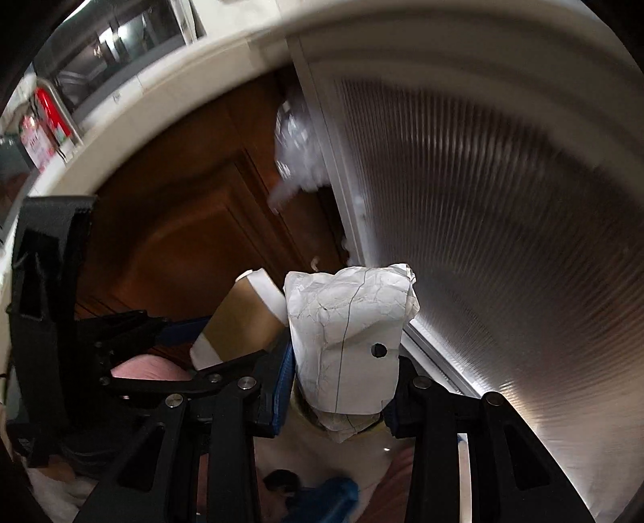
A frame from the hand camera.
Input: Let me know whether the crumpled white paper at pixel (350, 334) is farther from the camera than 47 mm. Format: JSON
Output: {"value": true}
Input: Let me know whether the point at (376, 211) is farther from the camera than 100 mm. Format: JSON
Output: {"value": true}
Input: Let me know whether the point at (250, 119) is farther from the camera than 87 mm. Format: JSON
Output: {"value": true}
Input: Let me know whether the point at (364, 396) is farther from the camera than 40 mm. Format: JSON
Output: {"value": true}
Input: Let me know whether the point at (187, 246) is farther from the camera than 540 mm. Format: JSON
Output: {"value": false}
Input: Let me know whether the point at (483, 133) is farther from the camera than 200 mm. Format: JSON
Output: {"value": false}
